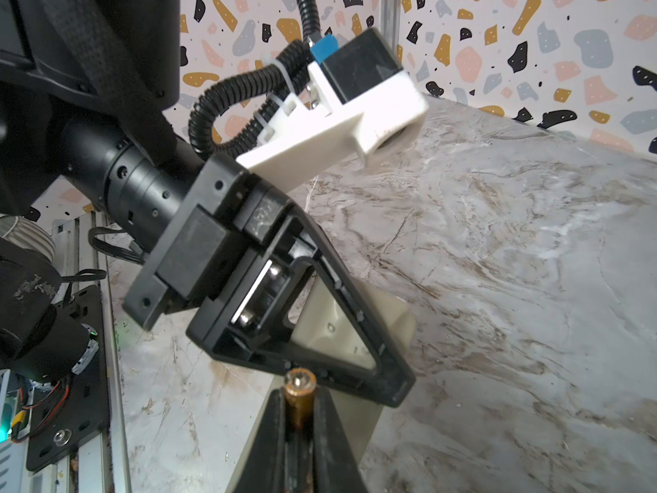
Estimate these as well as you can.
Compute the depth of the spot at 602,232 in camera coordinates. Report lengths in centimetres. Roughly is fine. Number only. 36
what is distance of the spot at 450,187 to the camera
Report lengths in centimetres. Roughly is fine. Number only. 44
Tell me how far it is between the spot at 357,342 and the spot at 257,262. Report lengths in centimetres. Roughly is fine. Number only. 5
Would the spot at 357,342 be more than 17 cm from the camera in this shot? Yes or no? No.
